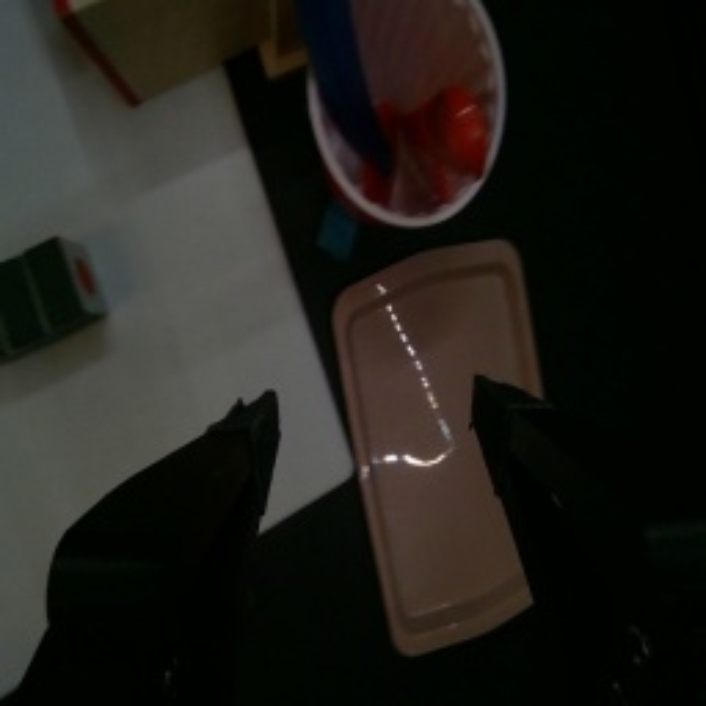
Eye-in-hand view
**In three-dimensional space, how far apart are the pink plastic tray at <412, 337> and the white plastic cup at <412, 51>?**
~147 millimeters

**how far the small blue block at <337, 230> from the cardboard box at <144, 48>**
~145 millimeters

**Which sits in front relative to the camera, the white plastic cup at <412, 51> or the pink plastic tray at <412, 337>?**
The white plastic cup

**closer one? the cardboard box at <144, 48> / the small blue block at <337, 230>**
The cardboard box

